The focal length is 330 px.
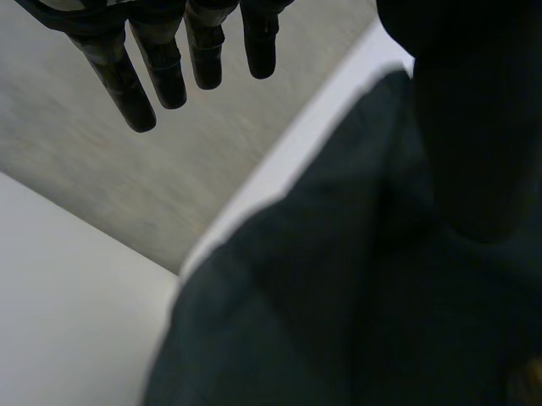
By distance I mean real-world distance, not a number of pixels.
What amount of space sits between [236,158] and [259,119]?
7.3 centimetres

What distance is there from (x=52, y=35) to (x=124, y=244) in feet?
1.005

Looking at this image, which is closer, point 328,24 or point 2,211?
point 2,211

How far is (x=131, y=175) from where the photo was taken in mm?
504

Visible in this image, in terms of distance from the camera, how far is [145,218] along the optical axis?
1.730 feet

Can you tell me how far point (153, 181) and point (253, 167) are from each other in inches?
6.33

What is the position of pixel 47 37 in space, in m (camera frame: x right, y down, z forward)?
(-0.293, -0.219, 0.429)

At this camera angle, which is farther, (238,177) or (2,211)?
(238,177)

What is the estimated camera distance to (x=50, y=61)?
43.6cm

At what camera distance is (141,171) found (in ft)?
1.663

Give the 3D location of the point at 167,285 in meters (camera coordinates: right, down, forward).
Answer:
(-0.162, 0.124, 0.515)

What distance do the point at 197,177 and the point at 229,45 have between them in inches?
8.12

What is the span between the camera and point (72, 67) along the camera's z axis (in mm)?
445

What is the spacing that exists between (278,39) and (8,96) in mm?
383

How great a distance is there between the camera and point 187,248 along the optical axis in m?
0.560

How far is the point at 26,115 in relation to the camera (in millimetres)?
444

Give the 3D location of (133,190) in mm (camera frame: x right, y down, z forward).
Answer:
(-213, -23, 511)

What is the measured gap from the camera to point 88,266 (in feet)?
1.446

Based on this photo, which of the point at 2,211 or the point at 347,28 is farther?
the point at 347,28

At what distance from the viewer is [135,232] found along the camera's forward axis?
528 millimetres

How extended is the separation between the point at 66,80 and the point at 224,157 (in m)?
0.241
